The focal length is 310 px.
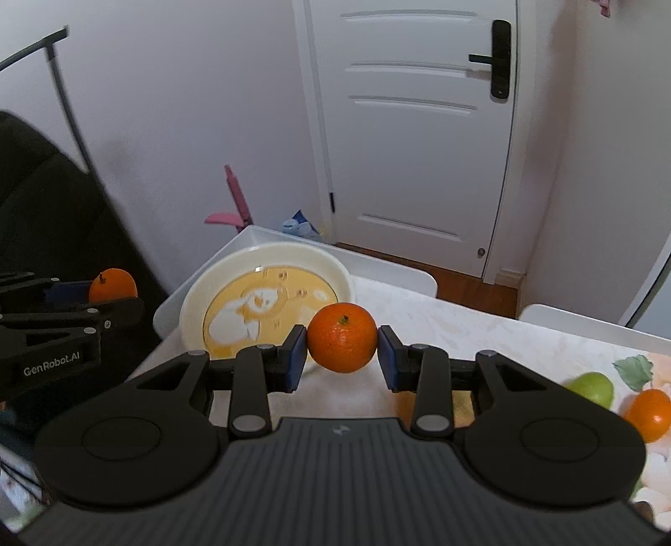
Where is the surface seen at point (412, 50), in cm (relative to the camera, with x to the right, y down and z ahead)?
(25.7, -73.2, 90.6)

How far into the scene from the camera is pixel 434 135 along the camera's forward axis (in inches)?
42.57

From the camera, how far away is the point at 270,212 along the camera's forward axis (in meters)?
1.226

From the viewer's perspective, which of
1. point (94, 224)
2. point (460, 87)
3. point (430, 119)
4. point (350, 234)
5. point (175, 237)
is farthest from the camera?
point (350, 234)

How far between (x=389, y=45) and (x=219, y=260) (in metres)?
0.994

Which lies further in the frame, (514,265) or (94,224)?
(514,265)

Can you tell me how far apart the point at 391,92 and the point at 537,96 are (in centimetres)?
54.2

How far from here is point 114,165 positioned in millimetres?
602

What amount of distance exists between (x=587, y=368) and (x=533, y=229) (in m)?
1.020

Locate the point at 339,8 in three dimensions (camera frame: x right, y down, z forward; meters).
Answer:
(0.001, -0.933, 0.897)

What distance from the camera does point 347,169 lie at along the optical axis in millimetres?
1370

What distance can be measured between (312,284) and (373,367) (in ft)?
0.444

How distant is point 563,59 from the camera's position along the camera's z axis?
0.656m

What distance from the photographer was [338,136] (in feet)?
4.197

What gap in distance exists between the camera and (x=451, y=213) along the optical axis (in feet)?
4.147

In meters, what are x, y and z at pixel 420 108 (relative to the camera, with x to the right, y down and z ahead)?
(0.300, -0.554, 1.038)

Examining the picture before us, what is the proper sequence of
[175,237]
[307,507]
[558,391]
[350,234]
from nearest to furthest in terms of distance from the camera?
1. [307,507]
2. [558,391]
3. [175,237]
4. [350,234]

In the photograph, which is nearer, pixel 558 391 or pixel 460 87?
pixel 558 391

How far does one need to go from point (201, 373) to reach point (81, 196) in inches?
24.78

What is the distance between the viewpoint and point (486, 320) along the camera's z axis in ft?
1.064

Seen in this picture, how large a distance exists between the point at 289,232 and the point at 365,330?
2.913 ft

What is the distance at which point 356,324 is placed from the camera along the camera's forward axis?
0.429 feet
